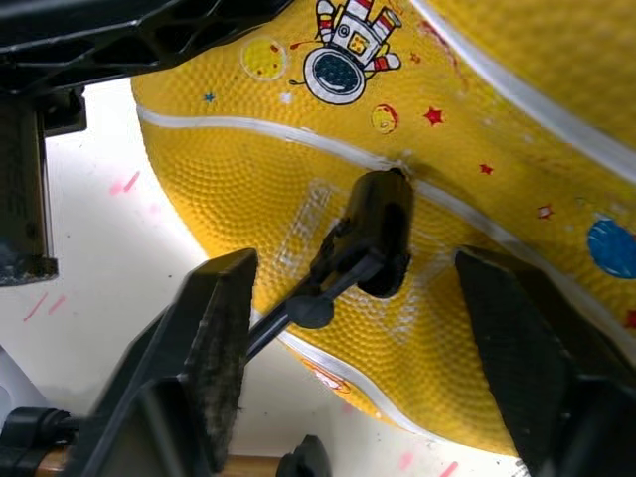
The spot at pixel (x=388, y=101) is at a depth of 10.3 cm.
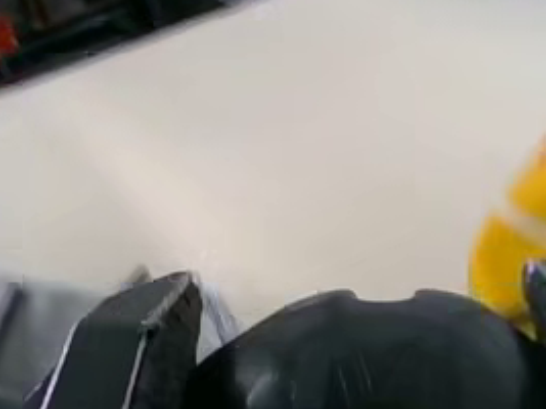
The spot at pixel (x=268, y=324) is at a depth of 8.8 cm.
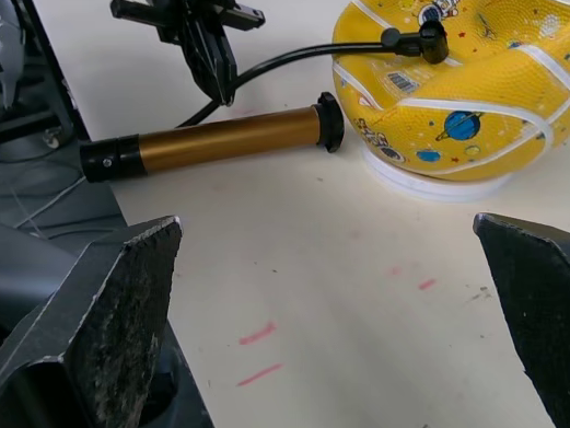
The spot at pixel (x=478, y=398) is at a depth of 19.8 cm.
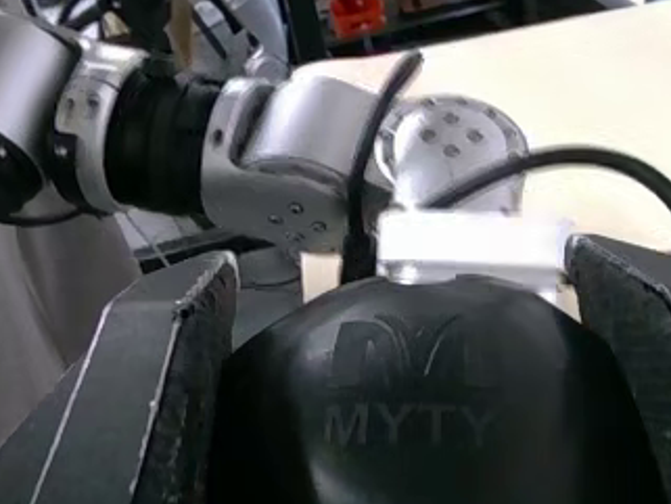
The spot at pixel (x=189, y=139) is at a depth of 31.8 cm.
